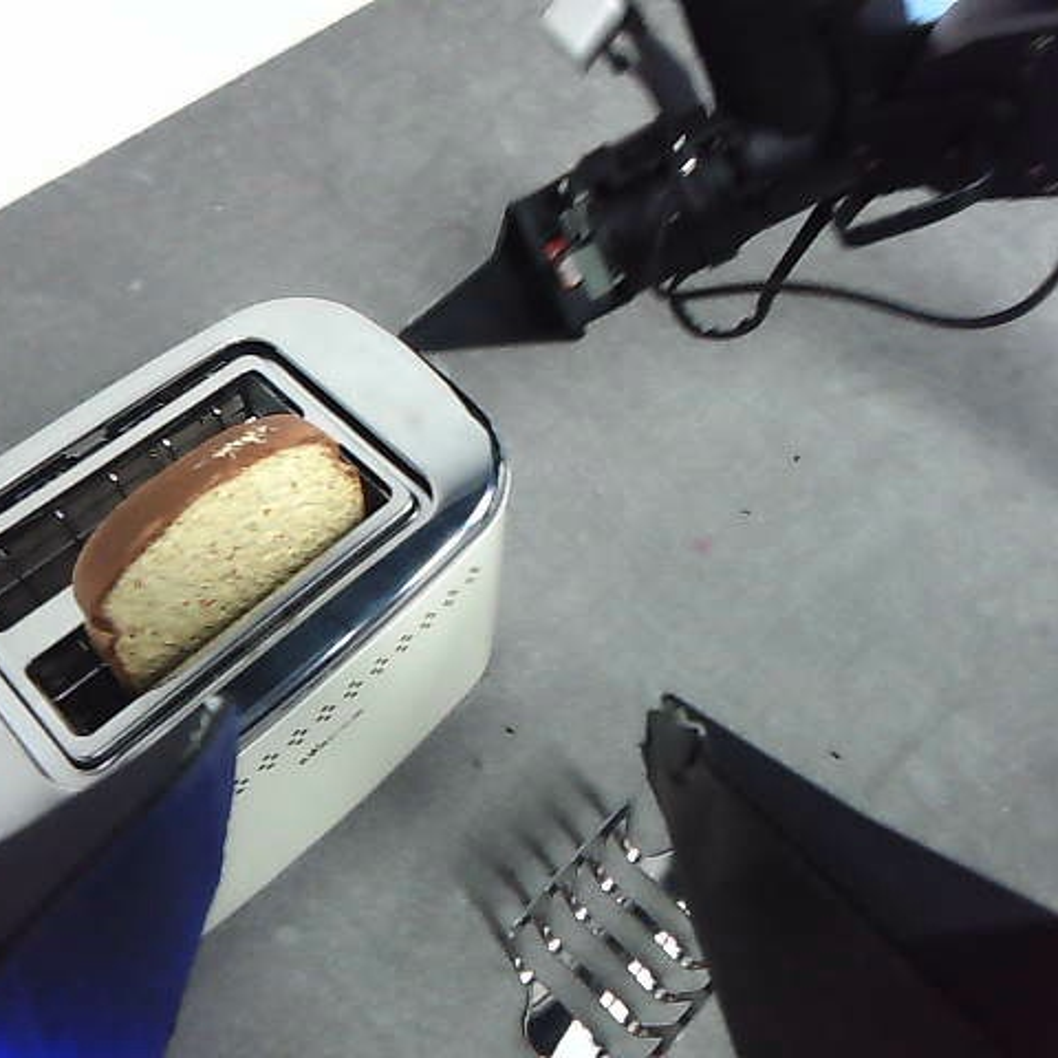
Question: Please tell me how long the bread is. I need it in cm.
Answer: about 10 cm

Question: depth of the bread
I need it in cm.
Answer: about 34 cm

